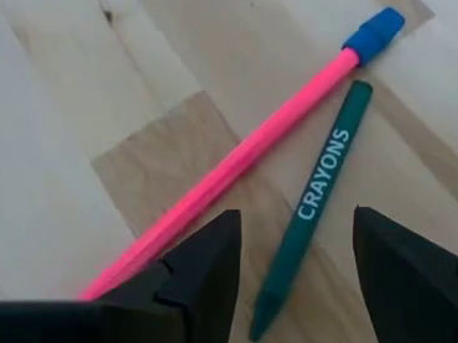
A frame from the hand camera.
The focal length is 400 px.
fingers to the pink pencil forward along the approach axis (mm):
49
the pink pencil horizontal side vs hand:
right
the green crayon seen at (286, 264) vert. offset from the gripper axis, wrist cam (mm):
down by 14
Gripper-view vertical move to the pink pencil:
up
